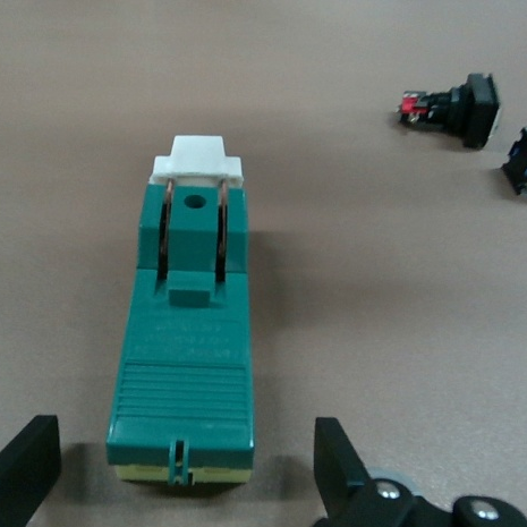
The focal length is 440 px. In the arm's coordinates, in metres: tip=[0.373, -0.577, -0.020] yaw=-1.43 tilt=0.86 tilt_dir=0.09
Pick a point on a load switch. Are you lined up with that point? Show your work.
Load switch: at (185, 340)
Going straight down, the gripper lands at: (187, 442)
Error right in the picture ≈ -0.001 m
Error up in the picture ≈ 0.018 m
Picture right, in the arm's axes = (cos(yaw), sin(yaw)) = (cos(-1.43), sin(-1.43)) = (0.140, -0.990)
Picture up, in the arm's axes = (-sin(yaw), cos(yaw)) = (0.990, 0.140)
Move = error right × picture right + error up × picture up = -0.001 × (0.140, -0.990) + 0.018 × (0.990, 0.140) = (0.018, 0.004) m
Goal = tip + move = (0.373, -0.577) + (0.018, 0.004) = (0.391, -0.573) m
Distance to move = √(0.018² + 0.004²) = 0.018 m
Lined up (within 0.02 m)? 0.018 < 0.02, so yes
